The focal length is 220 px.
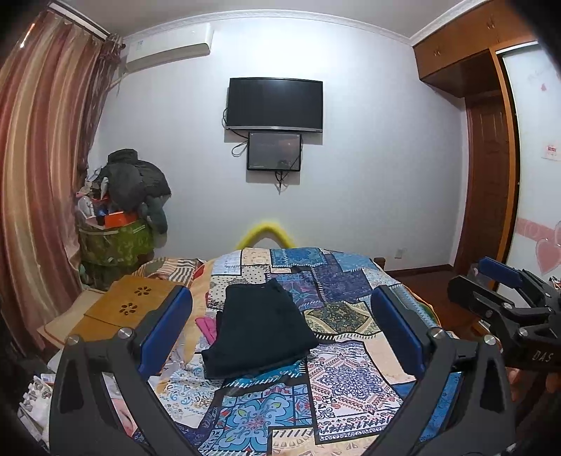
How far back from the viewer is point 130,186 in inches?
48.67

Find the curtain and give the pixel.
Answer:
(41,175)

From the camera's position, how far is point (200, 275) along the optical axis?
2.889 feet

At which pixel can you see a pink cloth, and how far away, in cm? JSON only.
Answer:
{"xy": [206, 326], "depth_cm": 57.3}

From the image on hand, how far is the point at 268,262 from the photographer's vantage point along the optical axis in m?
0.945

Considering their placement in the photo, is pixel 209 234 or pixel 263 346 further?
pixel 209 234

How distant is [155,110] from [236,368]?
6.344 ft

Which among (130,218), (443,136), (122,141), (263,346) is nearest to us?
(263,346)

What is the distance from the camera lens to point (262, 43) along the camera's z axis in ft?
4.388

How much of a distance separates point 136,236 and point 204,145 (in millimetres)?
890

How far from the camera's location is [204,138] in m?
1.533

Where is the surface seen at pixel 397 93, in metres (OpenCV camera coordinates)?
(1.073, -1.227, 1.505)

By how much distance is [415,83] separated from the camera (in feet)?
4.848

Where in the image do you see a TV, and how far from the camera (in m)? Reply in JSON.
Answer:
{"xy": [275, 103], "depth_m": 1.433}

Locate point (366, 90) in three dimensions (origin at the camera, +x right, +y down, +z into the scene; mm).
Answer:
(736, -1176, 1494)

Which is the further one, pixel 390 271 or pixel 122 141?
pixel 390 271

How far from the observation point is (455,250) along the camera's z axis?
188.4 cm

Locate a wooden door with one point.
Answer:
(487, 182)

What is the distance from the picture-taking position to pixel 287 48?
1364mm

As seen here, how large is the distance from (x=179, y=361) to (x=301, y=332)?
0.358m

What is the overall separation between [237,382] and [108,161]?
186.8 cm

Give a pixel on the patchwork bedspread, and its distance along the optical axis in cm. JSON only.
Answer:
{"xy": [336, 382], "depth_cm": 33.0}

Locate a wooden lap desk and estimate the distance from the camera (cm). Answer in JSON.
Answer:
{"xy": [130, 304], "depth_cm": 63.6}
